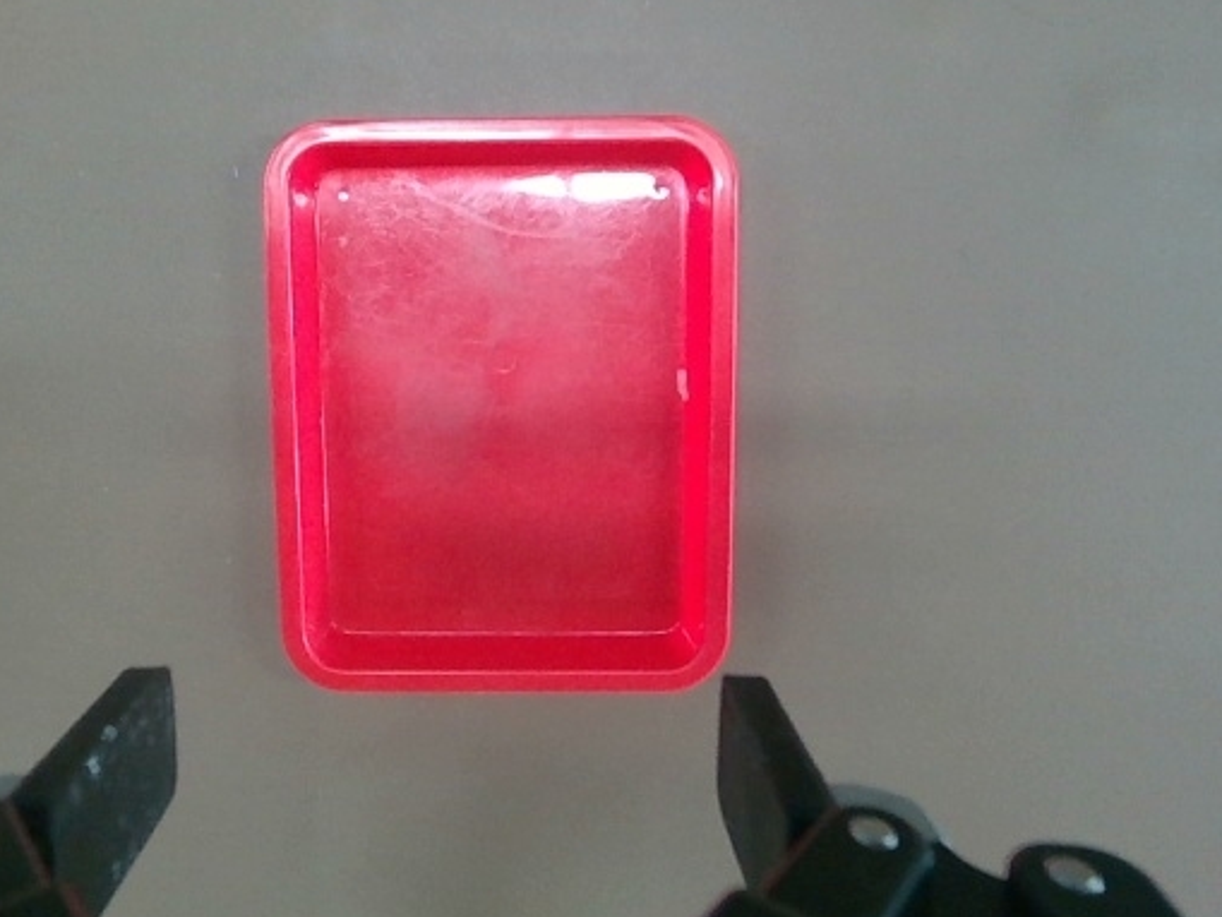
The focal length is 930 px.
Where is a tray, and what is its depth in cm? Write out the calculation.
Pixel: (498, 452)
Endpoints: (501, 121), (501, 690)
Apparent size = 690 - 121 = 569 px
Actual size ≈ 33.4 cm
Distance from the camera = focal length * actual size / apparent size = 930 * 33.4 / 569 = 54.6 cm
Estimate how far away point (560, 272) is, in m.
0.552
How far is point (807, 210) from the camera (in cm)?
54.7
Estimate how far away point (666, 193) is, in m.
0.545
